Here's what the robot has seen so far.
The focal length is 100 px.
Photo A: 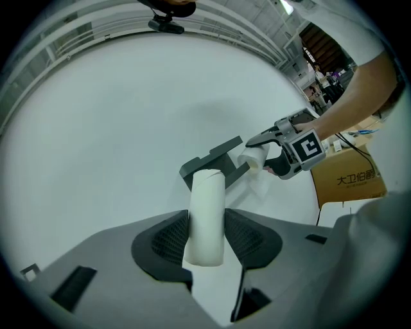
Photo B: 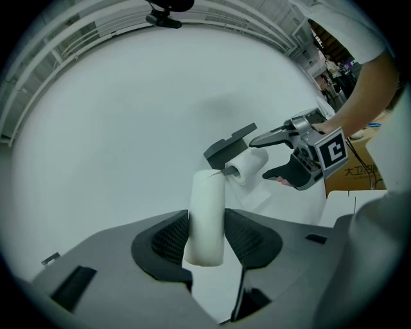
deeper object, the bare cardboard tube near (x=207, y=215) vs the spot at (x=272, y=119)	spot at (x=272, y=119)
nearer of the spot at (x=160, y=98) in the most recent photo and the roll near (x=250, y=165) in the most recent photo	roll near (x=250, y=165) in the most recent photo
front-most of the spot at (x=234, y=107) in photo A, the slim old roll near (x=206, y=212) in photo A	slim old roll near (x=206, y=212) in photo A
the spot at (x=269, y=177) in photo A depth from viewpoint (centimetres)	38.3
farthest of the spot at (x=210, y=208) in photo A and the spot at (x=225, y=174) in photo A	spot at (x=225, y=174) in photo A
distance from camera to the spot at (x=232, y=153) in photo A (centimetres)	33.6
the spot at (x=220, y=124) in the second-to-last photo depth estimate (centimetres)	35.4
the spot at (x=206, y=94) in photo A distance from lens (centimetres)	38.1
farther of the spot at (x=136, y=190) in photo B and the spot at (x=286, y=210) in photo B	spot at (x=286, y=210) in photo B
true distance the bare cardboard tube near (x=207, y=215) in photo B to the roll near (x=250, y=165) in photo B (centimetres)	20.1
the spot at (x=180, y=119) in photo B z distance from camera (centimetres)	31.1
